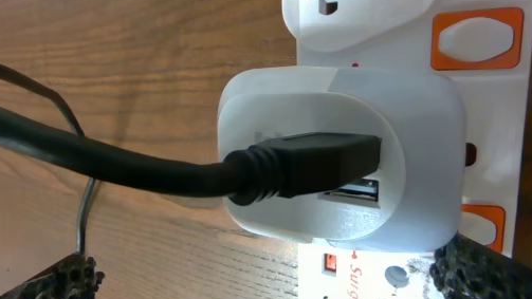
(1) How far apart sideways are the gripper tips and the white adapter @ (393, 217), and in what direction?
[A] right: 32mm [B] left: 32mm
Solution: [A]
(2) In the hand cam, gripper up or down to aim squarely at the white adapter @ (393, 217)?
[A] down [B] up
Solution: [B]
